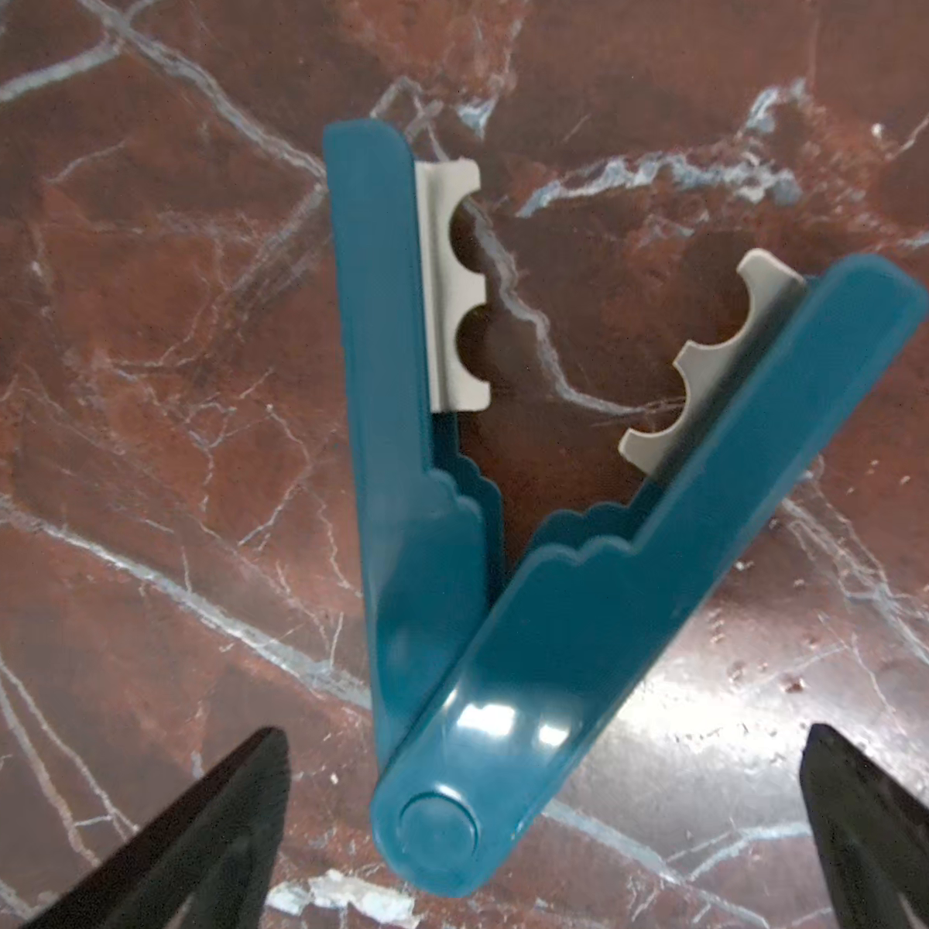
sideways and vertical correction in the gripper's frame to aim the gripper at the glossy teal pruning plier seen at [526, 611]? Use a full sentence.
To center the glossy teal pruning plier seen at [526, 611] on the tool axis, the gripper moves 0.3 cm to the left and 2.2 cm up.

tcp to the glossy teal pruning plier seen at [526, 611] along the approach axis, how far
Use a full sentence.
Along where the gripper points, the separation between its tips and the glossy teal pruning plier seen at [526, 611] is 1.1 cm.

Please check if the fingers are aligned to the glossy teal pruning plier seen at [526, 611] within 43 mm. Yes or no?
Yes

